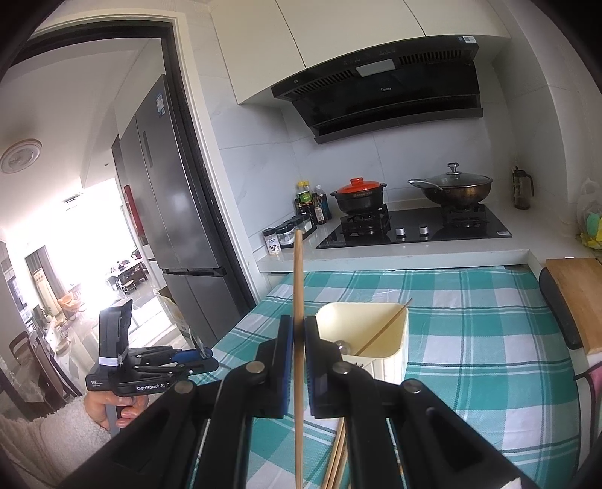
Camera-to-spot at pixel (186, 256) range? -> 119.5 cm
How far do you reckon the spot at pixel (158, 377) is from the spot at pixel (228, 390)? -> 20.3 cm
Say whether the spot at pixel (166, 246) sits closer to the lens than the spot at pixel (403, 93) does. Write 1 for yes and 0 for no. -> 0
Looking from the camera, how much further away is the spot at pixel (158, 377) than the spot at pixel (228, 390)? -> 13.1 cm
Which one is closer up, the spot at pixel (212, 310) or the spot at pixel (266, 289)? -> the spot at pixel (266, 289)
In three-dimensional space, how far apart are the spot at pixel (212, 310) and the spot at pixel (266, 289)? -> 49.2 cm
